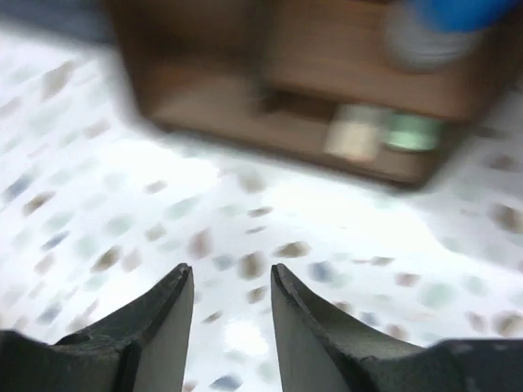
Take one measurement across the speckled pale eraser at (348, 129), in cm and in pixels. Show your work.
Real span ~ 3.0 cm
Edges: (330, 124), (381, 138)
Span in pixels = sqrt((381 - 330)**2 + (138 - 124)**2) = 53 px
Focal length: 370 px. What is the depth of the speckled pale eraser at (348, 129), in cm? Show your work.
Distance from the camera = focal length * real span / span in pixels = 370 * 3.0 / 53 = 20.9 cm
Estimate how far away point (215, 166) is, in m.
0.268
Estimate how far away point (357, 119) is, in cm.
19.9
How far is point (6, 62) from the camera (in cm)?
29.0
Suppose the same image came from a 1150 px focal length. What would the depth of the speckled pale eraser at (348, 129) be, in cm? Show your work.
Distance from the camera = focal length * real span / span in pixels = 1150 * 3.0 / 53 = 65.1 cm
